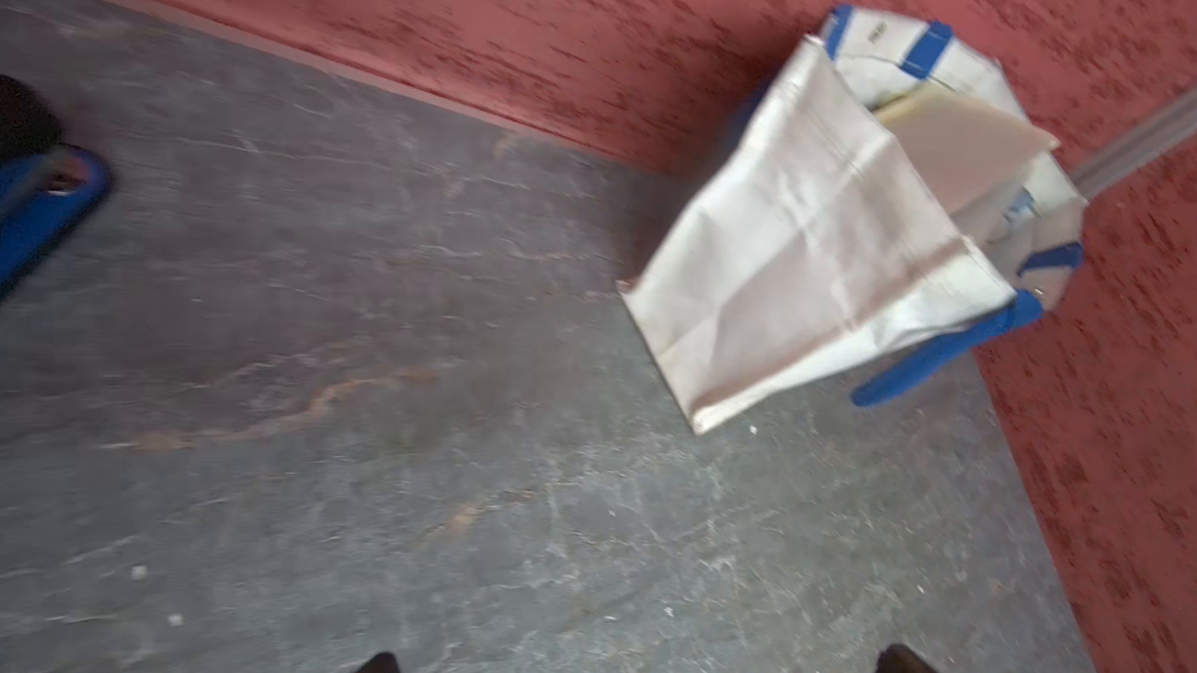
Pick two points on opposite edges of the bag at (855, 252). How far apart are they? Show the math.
Actual size ≈ 20.8 cm
Endpoints: (768, 89), (921, 376)
Size in the image = sqrt((921 - 768)^2 + (376 - 89)^2) = 325 px
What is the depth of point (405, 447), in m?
0.317
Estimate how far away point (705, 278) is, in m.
0.387
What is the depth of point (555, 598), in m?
0.325
